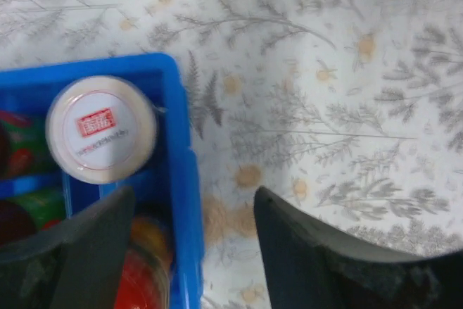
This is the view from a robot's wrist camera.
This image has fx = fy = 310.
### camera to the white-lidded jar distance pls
174 millimetres, roughly.

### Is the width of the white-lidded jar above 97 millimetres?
no

